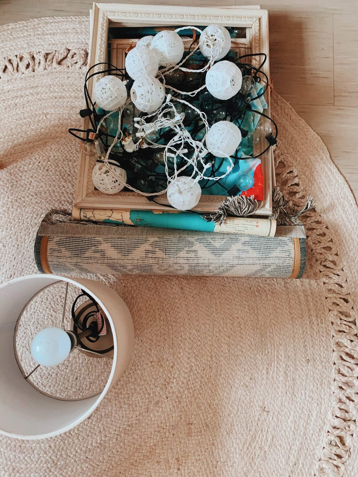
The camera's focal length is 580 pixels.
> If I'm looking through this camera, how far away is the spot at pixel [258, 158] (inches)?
Looks like 43.6 inches.
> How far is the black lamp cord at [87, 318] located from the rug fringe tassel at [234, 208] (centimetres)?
Roughly 34.0 centimetres in a straight line.
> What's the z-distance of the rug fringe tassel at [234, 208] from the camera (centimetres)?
That's 107.8 centimetres.
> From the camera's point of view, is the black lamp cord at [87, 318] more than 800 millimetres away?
Yes
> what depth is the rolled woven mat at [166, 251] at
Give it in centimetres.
The camera is 108.6 centimetres from the rolled woven mat at [166, 251].
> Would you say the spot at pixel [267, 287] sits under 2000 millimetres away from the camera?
Yes
